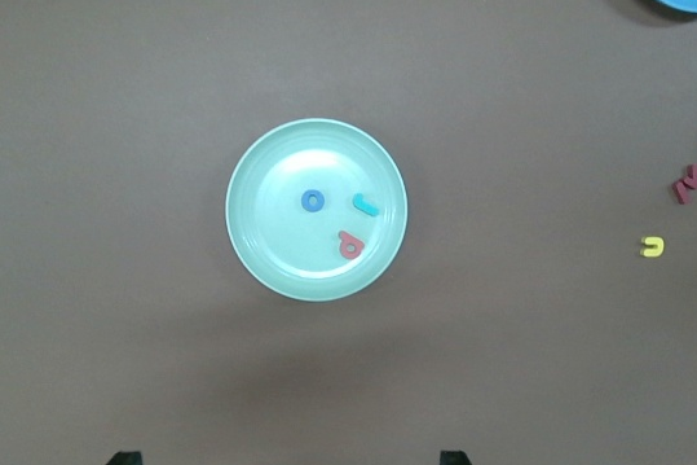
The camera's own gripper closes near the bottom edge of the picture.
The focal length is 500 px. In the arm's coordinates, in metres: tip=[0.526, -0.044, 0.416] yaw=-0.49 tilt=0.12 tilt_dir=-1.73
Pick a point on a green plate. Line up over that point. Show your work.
Green plate: at (279, 248)
Where the gripper would land: (300, 252)
Gap right in the picture ≈ -0.023 m
Gap up in the picture ≈ 0.006 m
Picture right, in the arm's axes = (cos(yaw), sin(yaw)) = (cos(-0.49), sin(-0.49)) = (0.882, -0.471)
Picture up, in the arm's axes = (-sin(yaw), cos(yaw)) = (0.471, 0.882)
Move = gap right × picture right + gap up × picture up = -0.023 × (0.882, -0.471) + 0.006 × (0.471, 0.882) = (-0.017, 0.016) m
New position = tip + move = (0.526, -0.044) + (-0.017, 0.016) = (0.509, -0.028) m
Length of the move = √((-0.017)² + 0.016²) = 0.023 m
Already lined up (within 0.02 m)? 0.023 ≥ 0.02, so no
